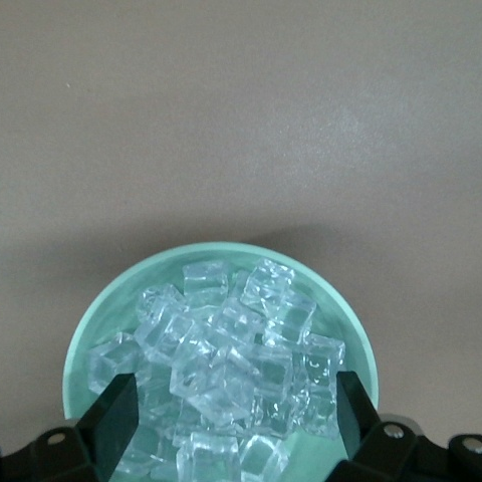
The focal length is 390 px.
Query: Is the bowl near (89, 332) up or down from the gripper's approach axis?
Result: up
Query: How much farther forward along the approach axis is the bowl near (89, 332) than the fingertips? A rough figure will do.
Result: approx. 6mm
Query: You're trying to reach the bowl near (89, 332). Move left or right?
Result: left
